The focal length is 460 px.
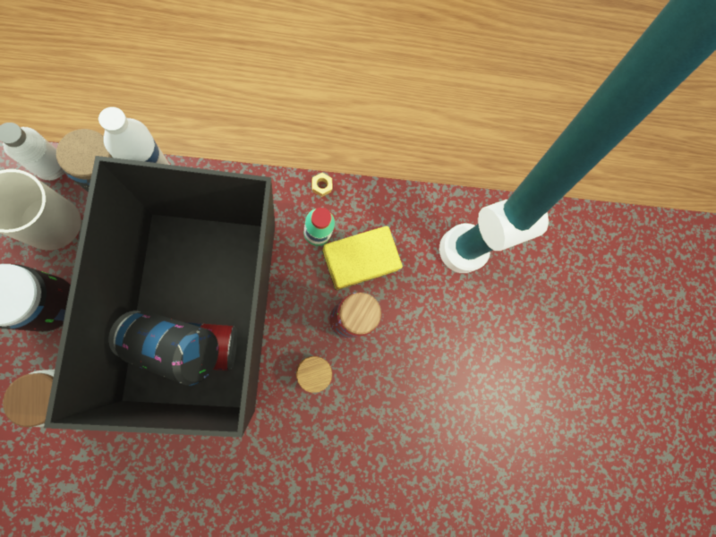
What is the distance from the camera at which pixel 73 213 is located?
0.705m

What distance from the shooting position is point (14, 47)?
5.467 ft

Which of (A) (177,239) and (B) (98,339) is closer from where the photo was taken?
(B) (98,339)

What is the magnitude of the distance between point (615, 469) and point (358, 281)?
1.792 ft

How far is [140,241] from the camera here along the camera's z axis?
69.7cm

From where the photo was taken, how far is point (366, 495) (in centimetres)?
72.1

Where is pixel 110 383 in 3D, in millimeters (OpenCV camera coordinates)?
(-339, 158, 635)

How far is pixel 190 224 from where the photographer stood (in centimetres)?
74.9

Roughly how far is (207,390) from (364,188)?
0.419 m

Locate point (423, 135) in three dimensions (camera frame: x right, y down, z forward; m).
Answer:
(0.264, -0.532, 1.855)

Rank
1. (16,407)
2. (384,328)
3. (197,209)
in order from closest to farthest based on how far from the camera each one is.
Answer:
1. (16,407)
2. (197,209)
3. (384,328)

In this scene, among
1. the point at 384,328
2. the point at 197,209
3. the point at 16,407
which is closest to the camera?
the point at 16,407

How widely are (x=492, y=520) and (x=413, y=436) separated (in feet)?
0.603

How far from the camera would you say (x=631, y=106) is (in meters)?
0.378

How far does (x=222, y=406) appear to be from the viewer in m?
0.705

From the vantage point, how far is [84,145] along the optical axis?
655 mm

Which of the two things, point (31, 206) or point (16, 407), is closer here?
point (16, 407)

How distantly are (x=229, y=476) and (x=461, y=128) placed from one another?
160.4cm

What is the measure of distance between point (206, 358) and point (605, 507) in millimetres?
699

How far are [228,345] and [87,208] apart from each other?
0.843 feet

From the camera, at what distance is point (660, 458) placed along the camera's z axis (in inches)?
31.73

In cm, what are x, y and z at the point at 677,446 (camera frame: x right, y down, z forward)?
(56.1, 31.3, 81.5)
